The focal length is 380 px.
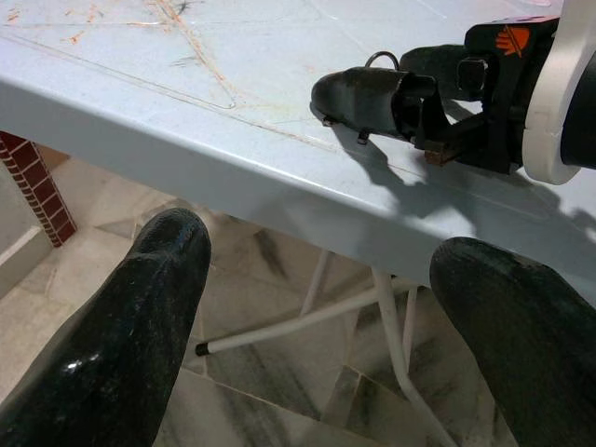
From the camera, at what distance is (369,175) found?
183mm

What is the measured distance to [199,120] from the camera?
0.19 m

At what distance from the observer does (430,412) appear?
763 millimetres

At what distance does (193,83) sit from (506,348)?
0.639ft

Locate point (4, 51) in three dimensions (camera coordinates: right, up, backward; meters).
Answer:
(-0.155, 0.091, -0.197)

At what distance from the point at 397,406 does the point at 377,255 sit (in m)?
0.75

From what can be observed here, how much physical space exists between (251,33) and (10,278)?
2.777ft

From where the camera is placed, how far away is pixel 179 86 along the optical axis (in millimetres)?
202

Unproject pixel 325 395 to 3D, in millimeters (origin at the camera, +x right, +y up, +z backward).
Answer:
(54, -366, -814)

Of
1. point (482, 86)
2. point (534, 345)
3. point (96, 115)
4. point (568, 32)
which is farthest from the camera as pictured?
point (96, 115)

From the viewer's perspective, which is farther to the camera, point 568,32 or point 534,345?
point 568,32

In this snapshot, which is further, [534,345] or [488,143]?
[488,143]

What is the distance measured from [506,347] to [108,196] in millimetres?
1048

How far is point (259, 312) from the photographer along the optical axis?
865 mm

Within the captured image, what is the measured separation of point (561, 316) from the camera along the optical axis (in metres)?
0.06

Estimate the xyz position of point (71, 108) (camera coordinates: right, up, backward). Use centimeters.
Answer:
(-11.2, 5.7, -18.3)

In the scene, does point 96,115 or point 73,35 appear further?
point 73,35

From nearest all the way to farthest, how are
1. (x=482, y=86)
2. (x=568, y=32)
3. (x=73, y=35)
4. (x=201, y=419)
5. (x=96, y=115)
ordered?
(x=568, y=32) → (x=482, y=86) → (x=96, y=115) → (x=73, y=35) → (x=201, y=419)

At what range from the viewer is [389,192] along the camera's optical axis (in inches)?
7.00

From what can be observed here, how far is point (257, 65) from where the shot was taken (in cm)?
22.7

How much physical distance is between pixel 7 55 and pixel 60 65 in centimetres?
2.6

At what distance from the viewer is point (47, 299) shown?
0.82 meters

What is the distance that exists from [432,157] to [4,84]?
0.21 metres
